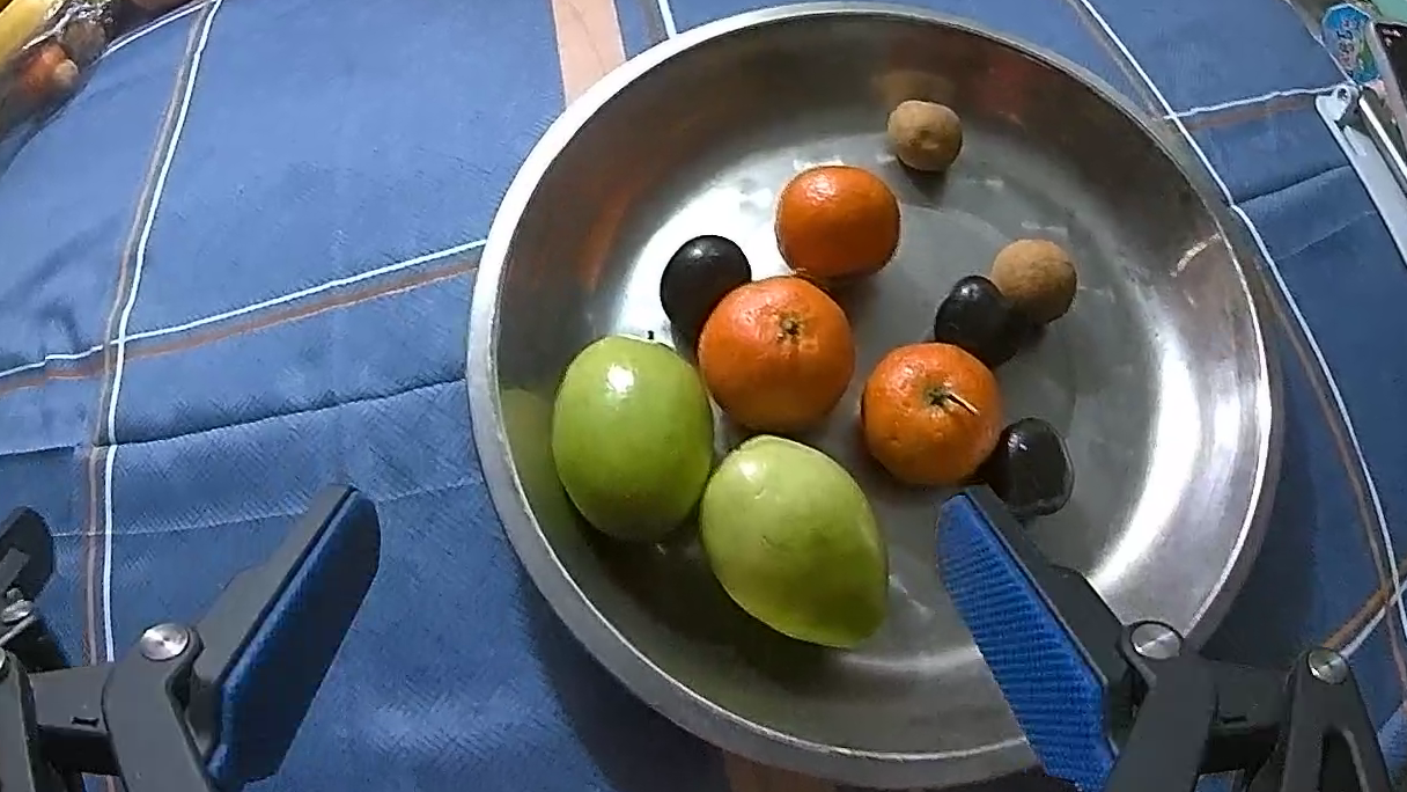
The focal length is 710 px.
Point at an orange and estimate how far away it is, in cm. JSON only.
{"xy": [774, 347], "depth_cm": 16.4}
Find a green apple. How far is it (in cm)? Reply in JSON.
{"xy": [633, 420], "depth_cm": 15.6}
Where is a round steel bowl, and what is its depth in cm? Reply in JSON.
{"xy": [1154, 379], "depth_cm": 17.9}
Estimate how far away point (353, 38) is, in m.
0.287
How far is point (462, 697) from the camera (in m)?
0.157
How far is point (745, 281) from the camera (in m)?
0.193
